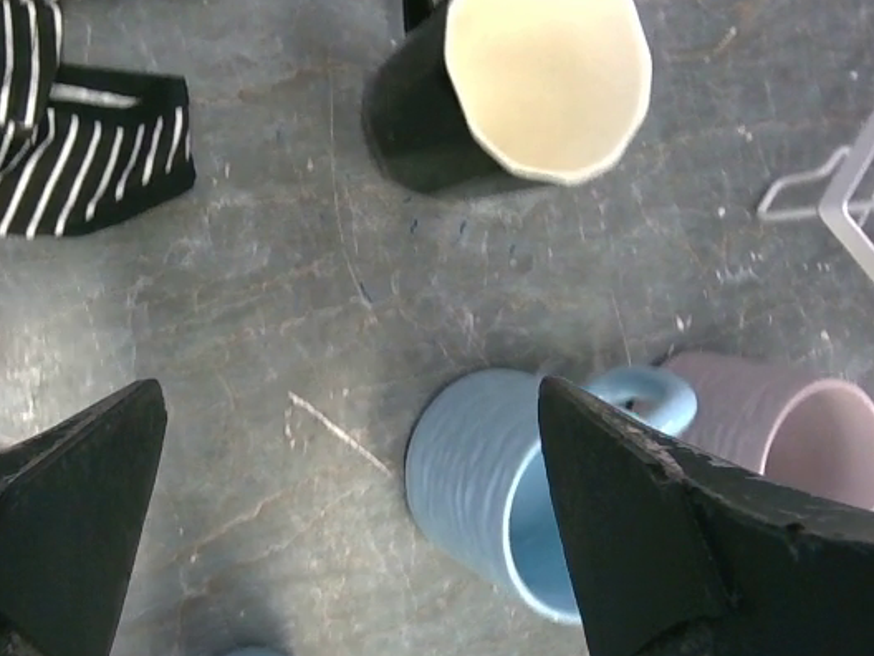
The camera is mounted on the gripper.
| forward gap from fingertips along the tool axis to the blue mug at (477, 489) (cm) | 3.1 |
| the pale pink cup at (831, 451) left or right of hand | right |
| hand lateral shift for the black cup at (419, 136) (cm; count right as positive) | 2.7 |
| the blue mug at (477, 489) L/R of the gripper | right |
